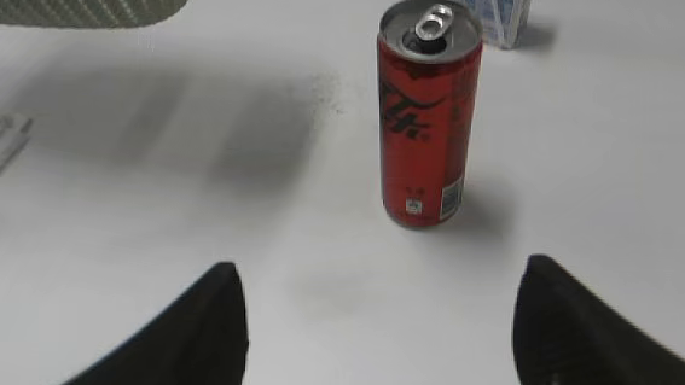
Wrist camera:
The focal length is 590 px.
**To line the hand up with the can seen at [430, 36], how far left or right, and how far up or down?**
right 2.7 centimeters and up 1.8 centimeters

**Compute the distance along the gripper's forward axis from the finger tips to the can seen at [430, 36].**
20.0 centimeters

